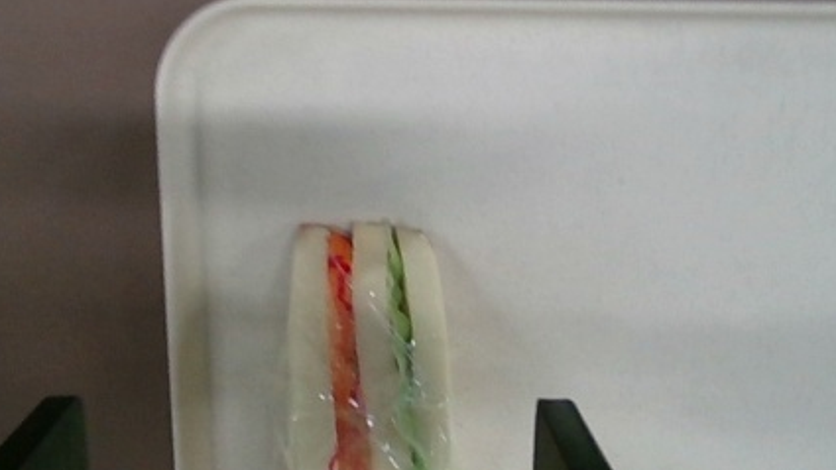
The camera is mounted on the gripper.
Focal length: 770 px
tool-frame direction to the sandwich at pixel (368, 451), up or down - Down.
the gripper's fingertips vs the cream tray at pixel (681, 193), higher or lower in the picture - Lower.
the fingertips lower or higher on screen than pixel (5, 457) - Higher.
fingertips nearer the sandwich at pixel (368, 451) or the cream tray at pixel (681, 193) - The sandwich.
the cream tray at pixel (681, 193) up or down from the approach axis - Up.
